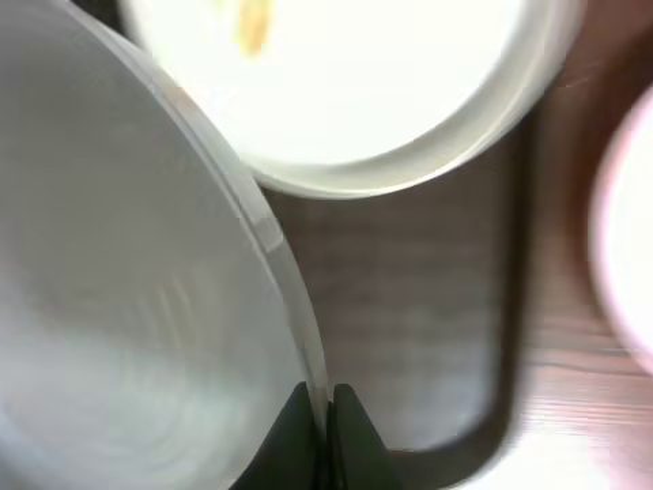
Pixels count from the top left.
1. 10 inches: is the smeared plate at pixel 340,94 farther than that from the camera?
no
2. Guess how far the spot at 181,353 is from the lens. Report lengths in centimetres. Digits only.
11.8
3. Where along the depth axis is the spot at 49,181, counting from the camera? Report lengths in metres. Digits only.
0.114
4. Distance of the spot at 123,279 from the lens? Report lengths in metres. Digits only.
0.120
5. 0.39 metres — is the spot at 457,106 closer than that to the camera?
yes
